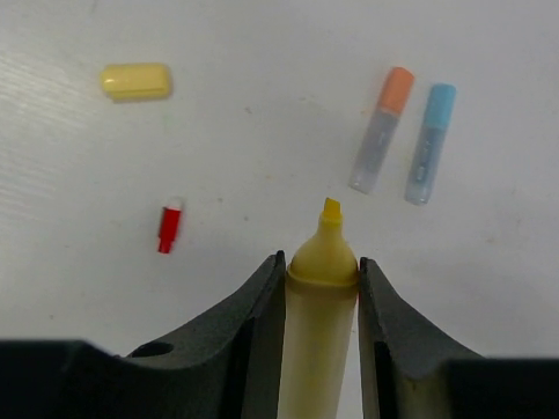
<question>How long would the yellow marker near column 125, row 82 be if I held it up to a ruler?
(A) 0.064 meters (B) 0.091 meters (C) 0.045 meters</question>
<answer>C</answer>
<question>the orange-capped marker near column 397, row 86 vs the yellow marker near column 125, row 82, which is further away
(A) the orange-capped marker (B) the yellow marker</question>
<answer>A</answer>
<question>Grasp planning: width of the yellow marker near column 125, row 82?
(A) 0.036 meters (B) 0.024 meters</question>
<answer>B</answer>
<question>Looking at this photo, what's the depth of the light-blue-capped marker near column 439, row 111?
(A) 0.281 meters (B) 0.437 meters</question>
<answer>B</answer>
